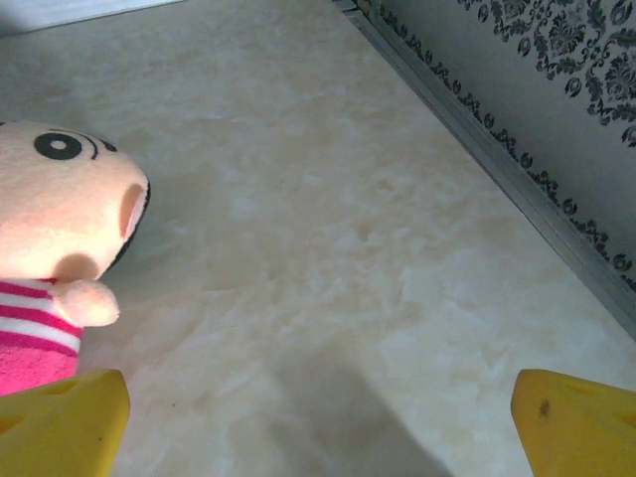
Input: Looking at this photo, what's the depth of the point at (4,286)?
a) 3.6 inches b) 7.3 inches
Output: b
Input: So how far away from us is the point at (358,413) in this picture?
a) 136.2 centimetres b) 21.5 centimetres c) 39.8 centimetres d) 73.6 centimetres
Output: b
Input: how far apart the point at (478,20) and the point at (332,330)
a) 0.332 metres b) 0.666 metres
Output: a
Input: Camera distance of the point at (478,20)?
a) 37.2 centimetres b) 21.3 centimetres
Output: a
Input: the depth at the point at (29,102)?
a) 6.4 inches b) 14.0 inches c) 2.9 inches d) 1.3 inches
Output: b
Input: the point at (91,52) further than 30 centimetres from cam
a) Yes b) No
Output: a
